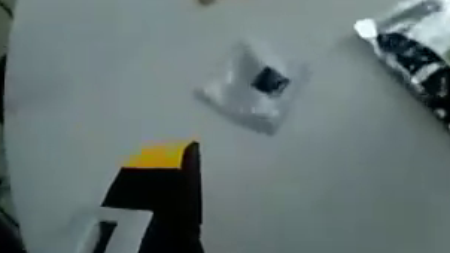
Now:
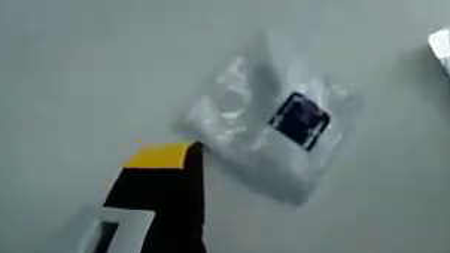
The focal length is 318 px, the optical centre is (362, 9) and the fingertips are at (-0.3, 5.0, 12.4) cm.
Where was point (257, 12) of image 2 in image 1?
[242, 26]
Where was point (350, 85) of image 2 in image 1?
[303, 60]
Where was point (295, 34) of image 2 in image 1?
[267, 35]
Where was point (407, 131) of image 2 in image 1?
[343, 85]
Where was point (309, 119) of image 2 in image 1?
[275, 82]
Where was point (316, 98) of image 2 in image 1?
[280, 70]
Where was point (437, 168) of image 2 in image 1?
[367, 109]
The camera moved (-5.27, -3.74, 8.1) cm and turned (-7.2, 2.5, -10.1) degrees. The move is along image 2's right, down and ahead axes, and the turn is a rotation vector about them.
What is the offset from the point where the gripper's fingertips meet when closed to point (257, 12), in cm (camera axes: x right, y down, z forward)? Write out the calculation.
In image 1: (242, 26)
Lens distortion: small
Corrected for the turn = (242, 26) rotated by (7.2, -2.5, 10.1) degrees = (228, -37)
Shift in y = -37 - 12 = -49 px
Pixels from centre = -37 - 9 = -46 px
Depth = (focal length · move down - pixels from centre · move ahead) / shift = (318 · (-3.74) - (-46) · 8.1) / (-49) = (-1189.32 - (-372.6)) / (-49) = -816.72 / (-49) = 16.7 cm
Right of the camera ≈ -5.8 cm
Down from the camera ≈ 0.2 cm
Offset = (right, down, depth) - fingertips = (-5.8, 0.2, 16.7) - (-0.3, 5.0, 12.4) = (-5.5, -4.8, 4.3) cm
Would the fingertips close on that exact spot? no
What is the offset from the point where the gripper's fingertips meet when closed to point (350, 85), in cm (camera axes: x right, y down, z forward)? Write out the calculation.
In image 1: (303, 60)
Lens distortion: small
Corrected for the turn = (303, 60) rotated by (7.2, -2.5, 10.1) degrees = (285, 8)
Shift in y = 8 - 85 = -77 px
Pixels from centre = 8 - 9 = -1 px
Depth = (focal length · move down - pixels from centre · move ahead) / shift = (318 · (-3.74) - (-1) · 8.1) / (-77) = (-1189.32 - (-8.1)) / (-77) = -1181.22 / (-77) = 15.3 cm
Right of the camera = (x - centre x) · depth / focal length = (350 - 362) · 15.3 / 318 = -0.6 cm
Down from the camera = (y - centre y) · depth / focal length = (85 - 9) · 15.3 / 318 = 3.7 cm
Offset = (right, down, depth) - fingertips = (-0.6, 3.7, 15.3) - (-0.3, 5.0, 12.4) = (-0.3, -1.3, 2.9) cm
Would the fingertips close on that exact spot? no
